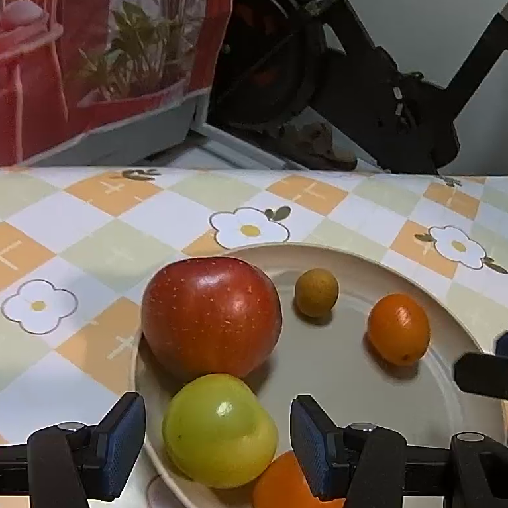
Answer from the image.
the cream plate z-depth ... 25.8 centimeters.
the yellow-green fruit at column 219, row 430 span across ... 4.3 centimeters.
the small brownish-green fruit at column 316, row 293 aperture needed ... 2.6 centimeters.
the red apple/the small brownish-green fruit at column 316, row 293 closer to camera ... The red apple.
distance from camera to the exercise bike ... 97.3 centimeters.
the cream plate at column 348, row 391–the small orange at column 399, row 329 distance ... 4.5 centimeters.
